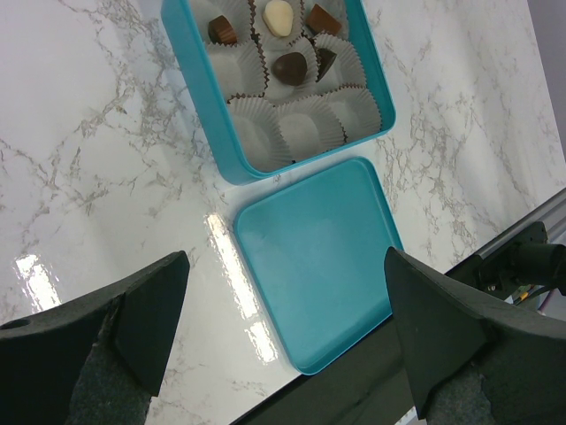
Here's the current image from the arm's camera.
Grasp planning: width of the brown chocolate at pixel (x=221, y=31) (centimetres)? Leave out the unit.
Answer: 2.3
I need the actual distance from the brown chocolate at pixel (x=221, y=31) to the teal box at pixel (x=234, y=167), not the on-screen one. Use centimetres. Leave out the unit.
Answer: 12.4
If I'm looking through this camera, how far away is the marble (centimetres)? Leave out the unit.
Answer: 28.2
